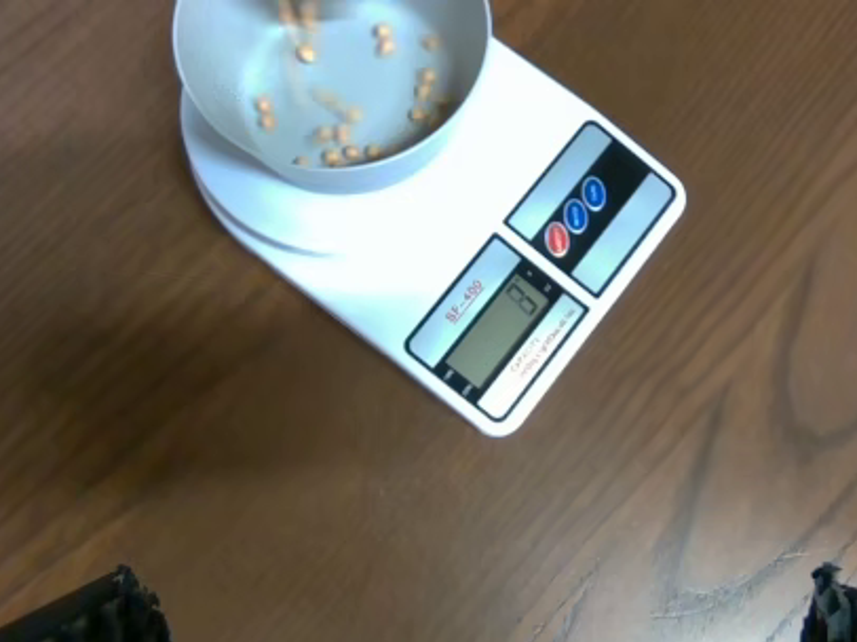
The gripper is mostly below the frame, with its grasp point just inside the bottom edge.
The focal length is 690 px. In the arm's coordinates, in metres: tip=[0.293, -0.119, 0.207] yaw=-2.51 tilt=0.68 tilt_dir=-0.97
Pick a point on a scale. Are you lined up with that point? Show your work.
Scale: at (473, 262)
Going straight down, the gripper lands at: (471, 562)
Offset right in the image ≈ 0.000 m
Offset up in the image ≈ 0.131 m
Image right, in the arm's axes = (cos(yaw), sin(yaw)) = (cos(-2.51), sin(-2.51)) = (-0.807, -0.590)
Image up, in the arm's axes = (-sin(yaw), cos(yaw)) = (0.590, -0.807)
Move = offset right · image right + offset up · image up = 0.000 · (-0.807, -0.590) + 0.131 · (0.590, -0.807) = (0.077, -0.106) m
Target = tip + move = (0.293, -0.119) + (0.077, -0.106) = (0.370, -0.225) m
Distance to move = √(0.077² + (-0.106)²) = 0.131 m
Lined up (within 0.02 m)? 0.131 ≥ 0.02, so no
